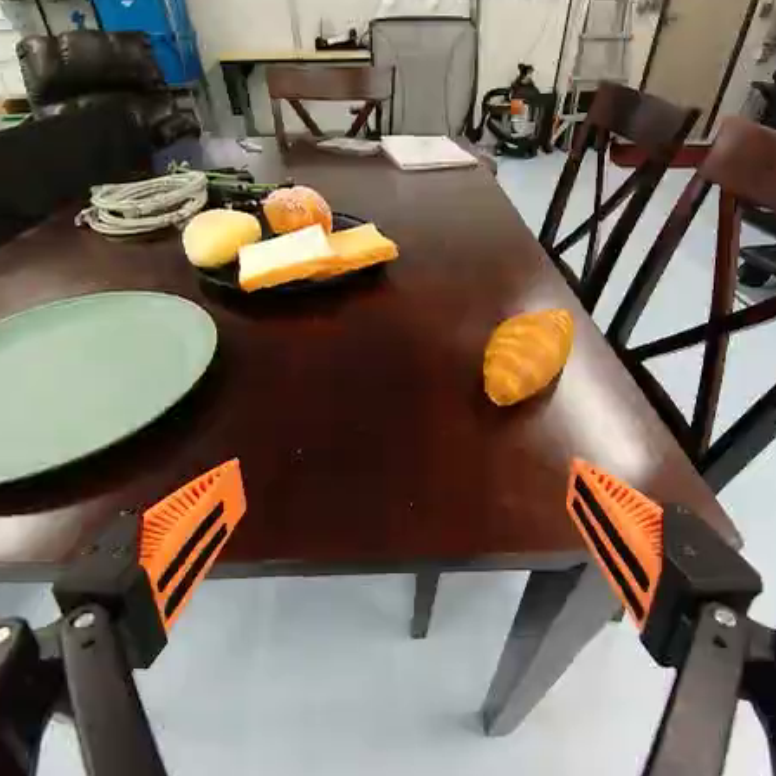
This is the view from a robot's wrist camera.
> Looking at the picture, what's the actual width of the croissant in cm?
7.2
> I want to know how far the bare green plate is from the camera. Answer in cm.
34.8
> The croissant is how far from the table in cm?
12.3
